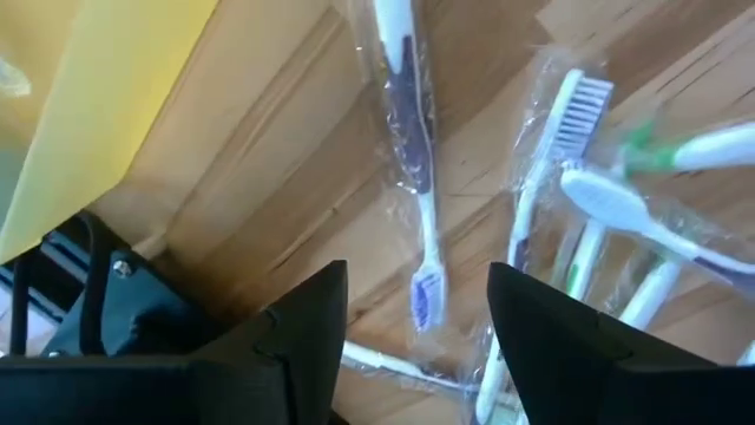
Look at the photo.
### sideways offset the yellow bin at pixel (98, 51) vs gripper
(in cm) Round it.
9 left

